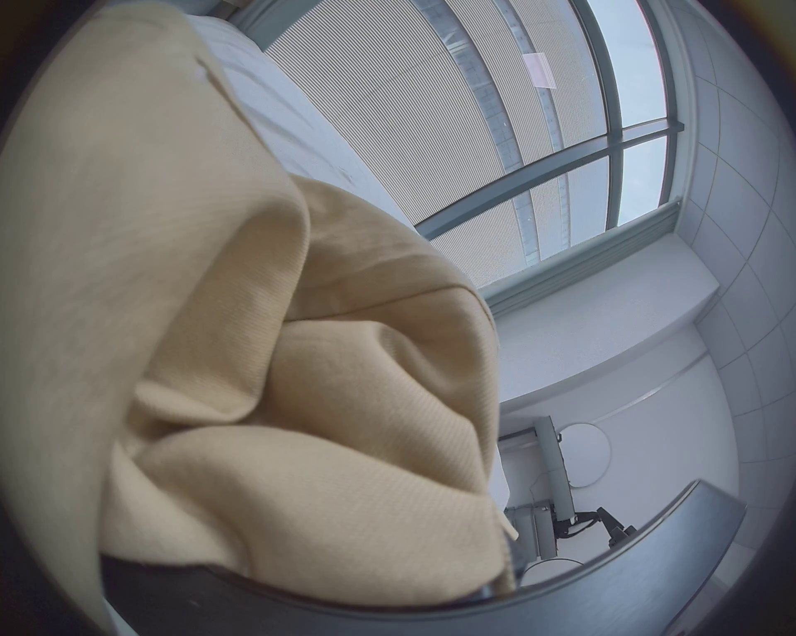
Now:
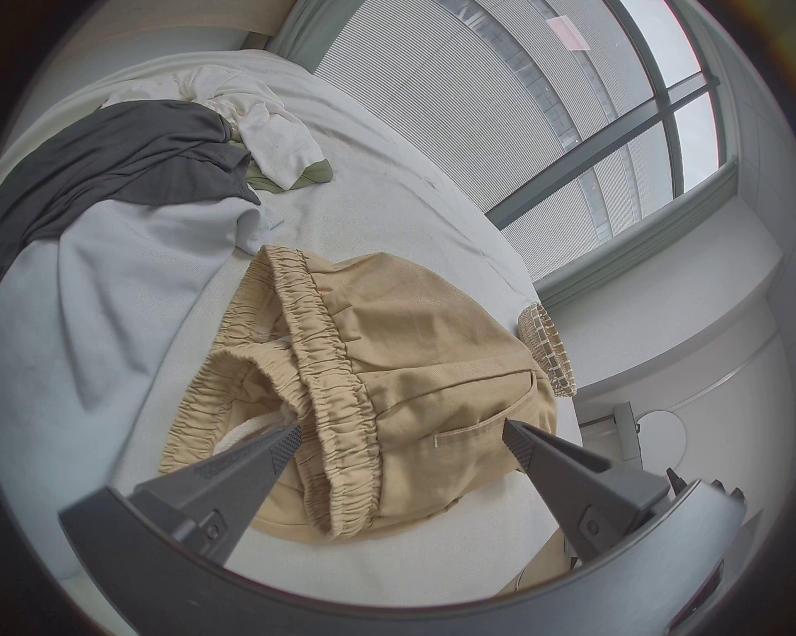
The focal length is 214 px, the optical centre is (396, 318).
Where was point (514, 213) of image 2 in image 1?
[443, 227]
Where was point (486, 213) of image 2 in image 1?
[415, 223]
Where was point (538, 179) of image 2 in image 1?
[472, 196]
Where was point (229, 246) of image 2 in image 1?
out of view
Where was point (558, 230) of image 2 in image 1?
[486, 249]
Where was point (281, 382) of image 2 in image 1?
out of view
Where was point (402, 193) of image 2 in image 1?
[293, 173]
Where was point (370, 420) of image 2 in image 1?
out of view
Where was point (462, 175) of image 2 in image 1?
[395, 181]
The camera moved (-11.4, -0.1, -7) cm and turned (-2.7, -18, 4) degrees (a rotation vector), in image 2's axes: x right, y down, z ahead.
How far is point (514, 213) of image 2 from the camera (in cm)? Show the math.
Match in image 1: (443, 227)
Lens distortion: too large to triangulate
Estimated depth ~ 116.9 cm
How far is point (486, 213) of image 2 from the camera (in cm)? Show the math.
Match in image 1: (415, 223)
Lens distortion: too large to triangulate
Estimated depth ~ 130.8 cm
